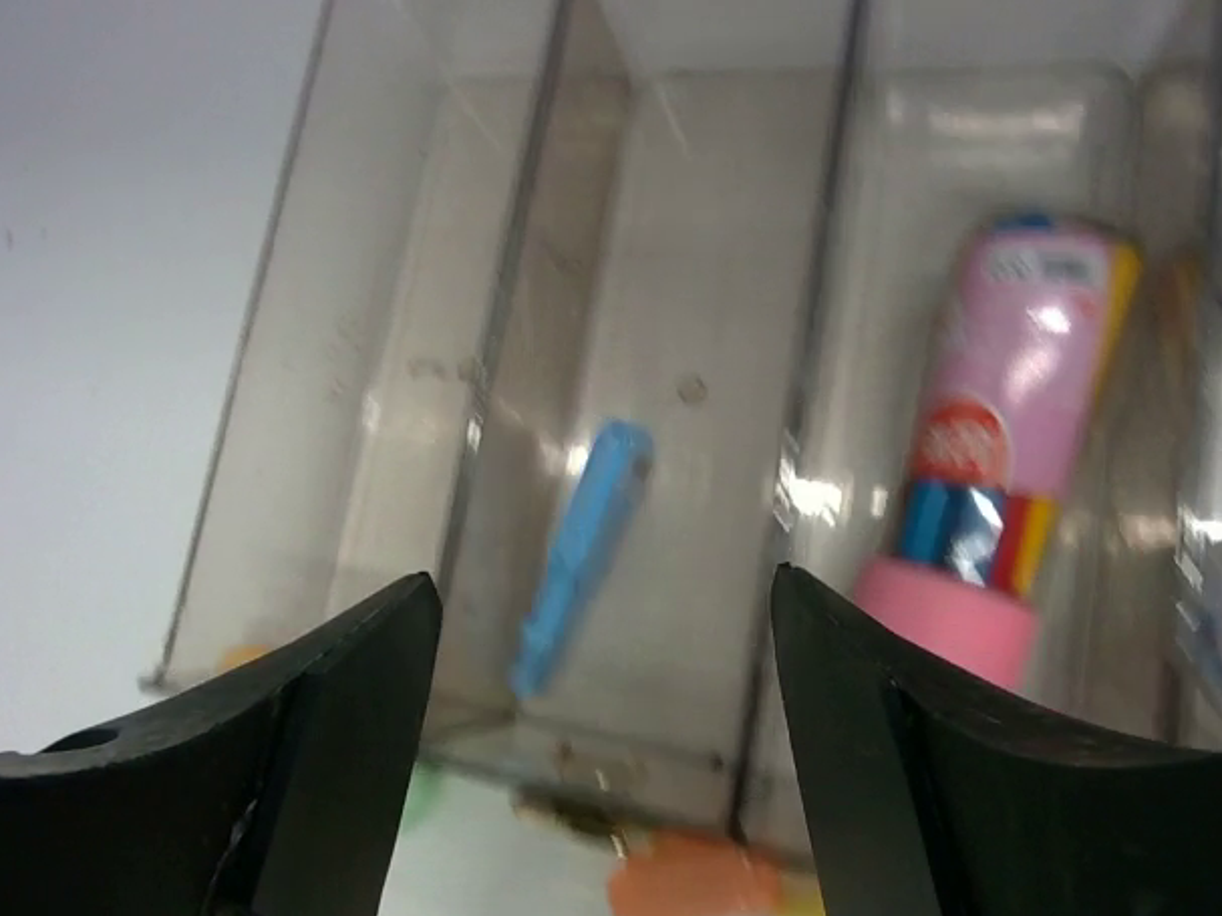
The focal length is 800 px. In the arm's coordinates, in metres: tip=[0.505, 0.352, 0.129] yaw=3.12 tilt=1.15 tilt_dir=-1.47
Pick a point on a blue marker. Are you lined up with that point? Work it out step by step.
Blue marker: at (608, 494)
Going straight down, the gripper lands at: (700, 631)
Error right in the image: about -0.021 m
Error up in the image: about 0.038 m
Image right, in the arm's axes = (cos(yaw), sin(yaw)) = (cos(3.12), sin(3.12)) = (-1.000, 0.022)
Image up, in the arm's axes = (-sin(yaw), cos(yaw)) = (-0.022, -1.000)
Move = error right * image right + error up * image up = -0.021 * (-1.000, 0.022) + 0.038 * (-0.022, -1.000) = (0.020, -0.038) m
Target = tip + move = (0.505, 0.352) + (0.020, -0.038) = (0.525, 0.314) m
Length of the move = sqrt(0.020^2 + (-0.038)^2) = 0.043 m
Lined up (within 0.02 m)? 0.043 >= 0.02, so no
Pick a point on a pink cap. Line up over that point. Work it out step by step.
Pink cap: at (979, 629)
Going straight down, the gripper lands at: (700, 631)
Error right in the image: about 0.072 m
Error up in the image: about -0.005 m
Image right, in the arm's axes = (cos(yaw), sin(yaw)) = (cos(3.12), sin(3.12)) = (-1.000, 0.022)
Image up, in the arm's axes = (-sin(yaw), cos(yaw)) = (-0.022, -1.000)
Move = error right * image right + error up * image up = 0.072 * (-1.000, 0.022) + (-0.005) * (-0.022, -1.000) = (-0.072, 0.007) m
Target = tip + move = (0.505, 0.352) + (-0.072, 0.007) = (0.433, 0.359) m
Length of the move = sqrt((-0.072)^2 + 0.007^2) = 0.072 m
Already lined up (within 0.02 m)? 0.072 >= 0.02, so no
